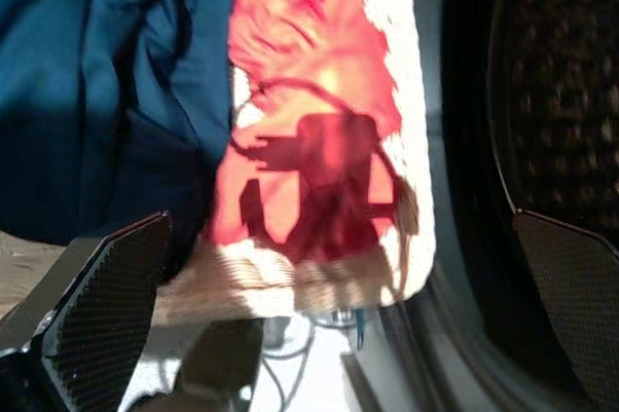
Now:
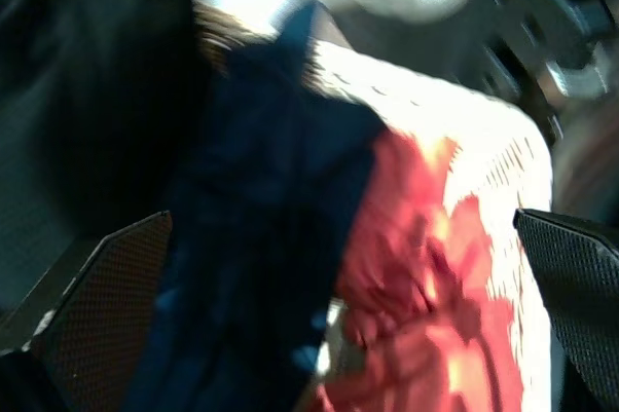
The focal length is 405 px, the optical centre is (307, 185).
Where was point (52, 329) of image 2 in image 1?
on the gripper
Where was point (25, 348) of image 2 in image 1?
on the gripper
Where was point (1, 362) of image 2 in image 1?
on the gripper
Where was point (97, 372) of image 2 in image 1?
on the gripper
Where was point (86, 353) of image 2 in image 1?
on the gripper
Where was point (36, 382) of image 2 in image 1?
on the gripper
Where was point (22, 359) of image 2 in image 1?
on the gripper
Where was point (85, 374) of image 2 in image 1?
on the gripper
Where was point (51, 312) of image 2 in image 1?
on the gripper
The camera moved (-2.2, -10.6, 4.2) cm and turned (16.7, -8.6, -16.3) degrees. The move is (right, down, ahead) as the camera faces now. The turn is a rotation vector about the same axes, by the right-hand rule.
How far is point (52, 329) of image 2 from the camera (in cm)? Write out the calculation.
In image 1: it moves with the camera, so can't triangulate
Depth ≈ 6.0 cm
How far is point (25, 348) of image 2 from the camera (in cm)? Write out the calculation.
In image 1: it moves with the camera, so can't triangulate
Depth ≈ 5.5 cm
